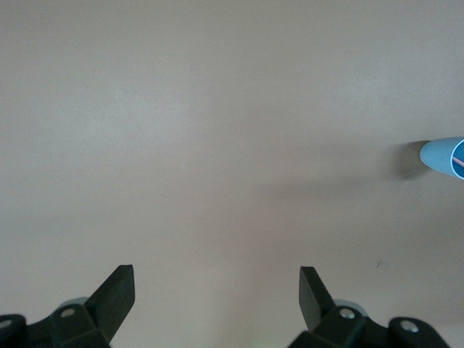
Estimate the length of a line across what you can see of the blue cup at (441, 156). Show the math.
Actual size ~ 6.5 cm
Edges: (441, 138), (441, 172)
Size in the image = 172 - 138 = 34 px
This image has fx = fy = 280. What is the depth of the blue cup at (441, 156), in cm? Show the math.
Distance from the camera = focal length * actual size / size in the image = 280 * 6.5 / 34 = 53.5 cm
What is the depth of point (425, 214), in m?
0.611
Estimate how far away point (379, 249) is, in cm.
62.5
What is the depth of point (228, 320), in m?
0.656
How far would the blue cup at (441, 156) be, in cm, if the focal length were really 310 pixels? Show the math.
Distance from the camera = focal length * actual size / size in the image = 310 * 6.5 / 34 = 59.3 cm
